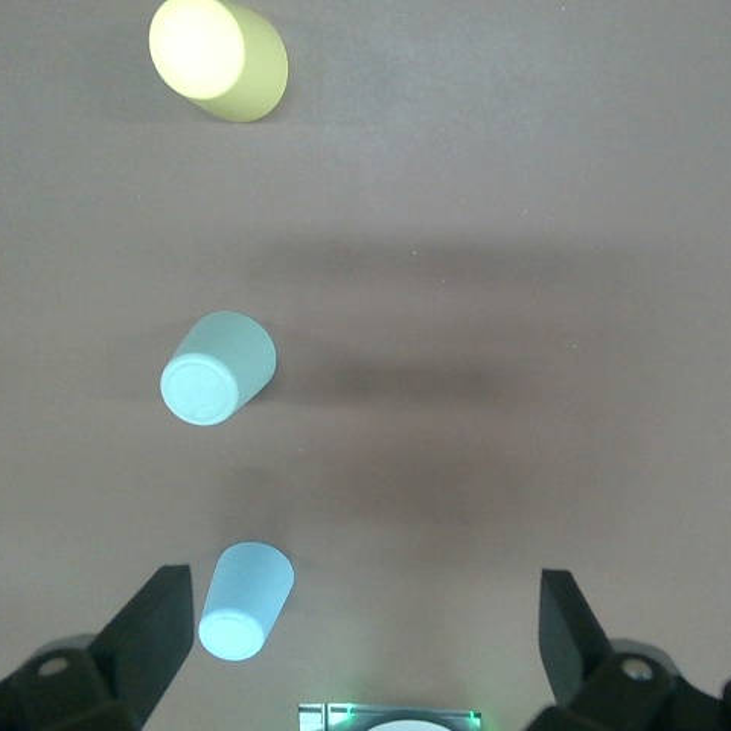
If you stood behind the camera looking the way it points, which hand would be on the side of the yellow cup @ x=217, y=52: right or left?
left
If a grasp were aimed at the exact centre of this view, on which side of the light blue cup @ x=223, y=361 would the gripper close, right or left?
right
